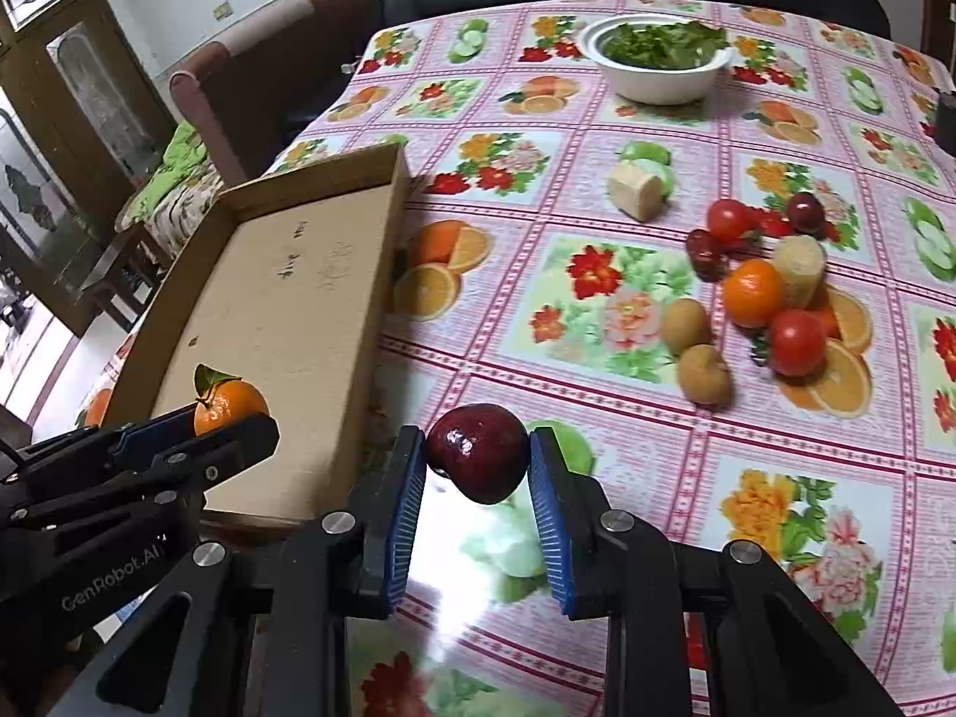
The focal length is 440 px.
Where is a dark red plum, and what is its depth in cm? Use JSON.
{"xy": [478, 461], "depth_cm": 11.0}
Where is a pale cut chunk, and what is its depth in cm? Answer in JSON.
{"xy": [800, 261], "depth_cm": 17.8}
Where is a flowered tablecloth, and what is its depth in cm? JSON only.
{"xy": [649, 471], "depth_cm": 17.3}
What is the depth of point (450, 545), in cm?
17.6
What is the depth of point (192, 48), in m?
1.99
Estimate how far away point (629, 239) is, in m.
0.26
